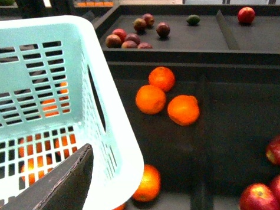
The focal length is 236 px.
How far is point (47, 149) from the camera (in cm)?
39.3
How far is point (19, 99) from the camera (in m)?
0.39
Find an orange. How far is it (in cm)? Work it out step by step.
Location: (161, 99)
Edges: (147, 114), (154, 85)
Apparent size = sqrt((154 - 147)^2 + (114 - 85)^2) = 30 px
Physical size: about 9.2 cm
Depth = focal length * physical size / apparent size = 236 * 9.2 / 30 = 72.4 cm
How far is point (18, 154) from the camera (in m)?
0.39
